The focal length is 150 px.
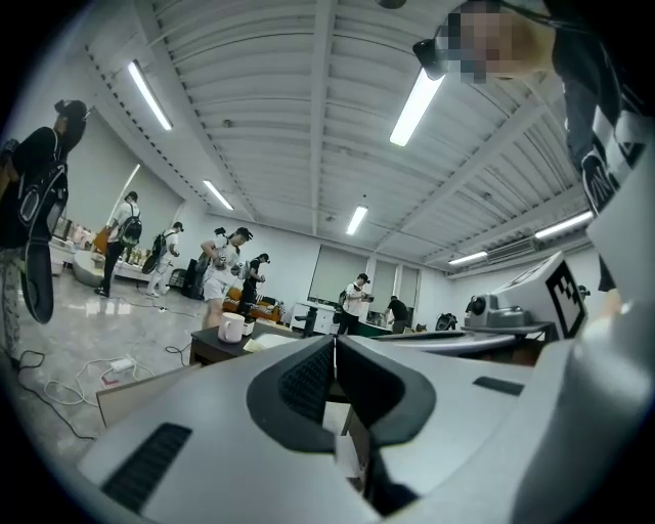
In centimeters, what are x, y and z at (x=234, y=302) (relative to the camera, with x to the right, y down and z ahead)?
(-230.5, 100.2, 335.8)

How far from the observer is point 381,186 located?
2334mm

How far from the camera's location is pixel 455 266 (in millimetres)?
4010

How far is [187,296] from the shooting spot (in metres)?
3.199

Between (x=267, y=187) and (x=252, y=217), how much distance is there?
1515 mm

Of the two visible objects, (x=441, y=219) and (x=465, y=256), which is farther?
(x=465, y=256)

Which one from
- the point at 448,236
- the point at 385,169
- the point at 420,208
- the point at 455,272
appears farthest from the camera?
the point at 455,272

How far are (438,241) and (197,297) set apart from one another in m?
6.372

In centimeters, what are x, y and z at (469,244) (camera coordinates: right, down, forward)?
(323.2, -40.1, 286.2)

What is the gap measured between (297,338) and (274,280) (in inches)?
146.19

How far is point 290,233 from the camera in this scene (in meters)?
4.570

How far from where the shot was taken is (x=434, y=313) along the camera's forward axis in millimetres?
4167

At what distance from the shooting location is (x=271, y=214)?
4083 millimetres

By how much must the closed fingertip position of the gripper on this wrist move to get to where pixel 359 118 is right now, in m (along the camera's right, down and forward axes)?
(0.326, -1.651, 1.231)

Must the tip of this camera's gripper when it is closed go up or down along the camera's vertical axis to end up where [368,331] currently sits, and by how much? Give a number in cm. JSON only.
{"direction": "down", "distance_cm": 159.5}

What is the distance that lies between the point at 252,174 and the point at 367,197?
2.252 meters

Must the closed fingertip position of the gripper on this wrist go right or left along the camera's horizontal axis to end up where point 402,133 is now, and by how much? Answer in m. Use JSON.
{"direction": "right", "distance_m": 0.695}

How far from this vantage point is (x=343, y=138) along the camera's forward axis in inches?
65.12

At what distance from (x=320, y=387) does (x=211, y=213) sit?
19.416ft

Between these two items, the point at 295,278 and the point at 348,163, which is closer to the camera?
the point at 348,163

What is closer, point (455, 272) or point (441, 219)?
point (441, 219)

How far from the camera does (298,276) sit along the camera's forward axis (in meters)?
4.353

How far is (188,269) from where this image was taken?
3.338 m

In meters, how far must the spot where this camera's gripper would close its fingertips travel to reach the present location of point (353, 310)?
3.177

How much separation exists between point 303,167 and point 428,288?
4723 mm

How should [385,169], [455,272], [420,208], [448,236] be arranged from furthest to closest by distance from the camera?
1. [455,272]
2. [448,236]
3. [420,208]
4. [385,169]

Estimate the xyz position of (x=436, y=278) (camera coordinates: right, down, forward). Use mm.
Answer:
(3440, 567, 4402)
